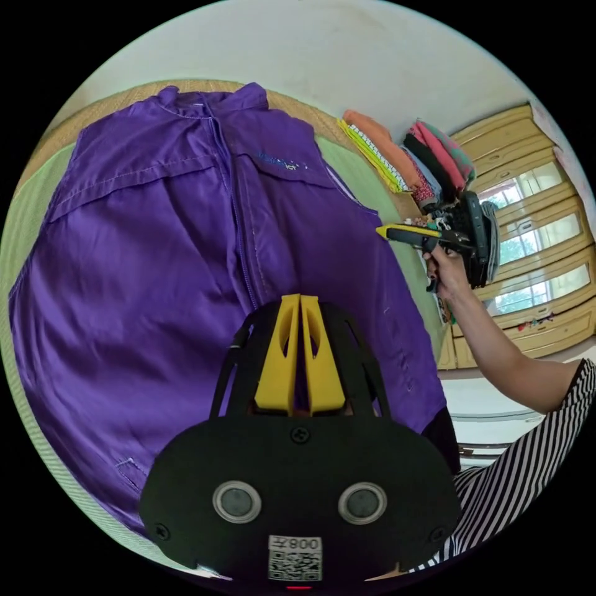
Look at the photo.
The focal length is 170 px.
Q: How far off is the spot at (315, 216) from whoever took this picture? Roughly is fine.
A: around 0.21 m
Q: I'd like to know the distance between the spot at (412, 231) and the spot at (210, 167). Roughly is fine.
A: around 0.31 m
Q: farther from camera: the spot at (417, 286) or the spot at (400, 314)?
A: the spot at (417, 286)
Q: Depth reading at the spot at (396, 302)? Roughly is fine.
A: around 0.27 m
